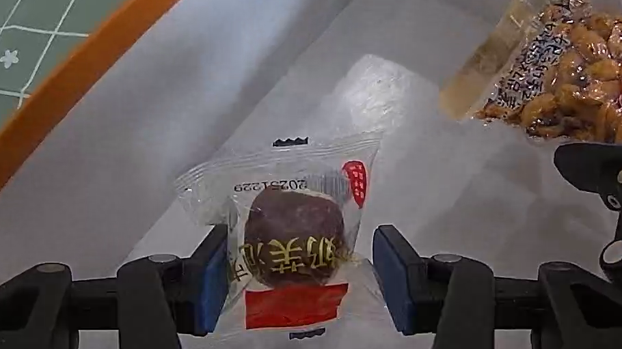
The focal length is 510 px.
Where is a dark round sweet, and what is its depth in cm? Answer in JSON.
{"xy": [294, 232], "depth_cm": 12.6}
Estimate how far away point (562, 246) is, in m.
0.21
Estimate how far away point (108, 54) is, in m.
0.15
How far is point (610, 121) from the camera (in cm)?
15.1
